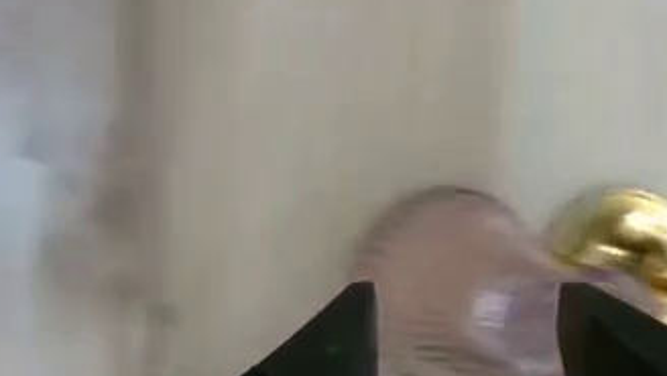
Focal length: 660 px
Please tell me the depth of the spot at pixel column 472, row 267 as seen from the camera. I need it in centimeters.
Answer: Depth: 22.2 centimeters.
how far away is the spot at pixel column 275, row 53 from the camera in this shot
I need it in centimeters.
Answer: Its depth is about 21.6 centimeters.
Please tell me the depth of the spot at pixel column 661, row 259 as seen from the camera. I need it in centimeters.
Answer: Roughly 23.8 centimeters.
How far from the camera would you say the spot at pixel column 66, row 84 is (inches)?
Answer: I'd say 13.5 inches.
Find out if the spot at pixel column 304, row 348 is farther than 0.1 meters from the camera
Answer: Nope.
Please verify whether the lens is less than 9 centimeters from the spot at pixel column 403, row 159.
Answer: Nope.
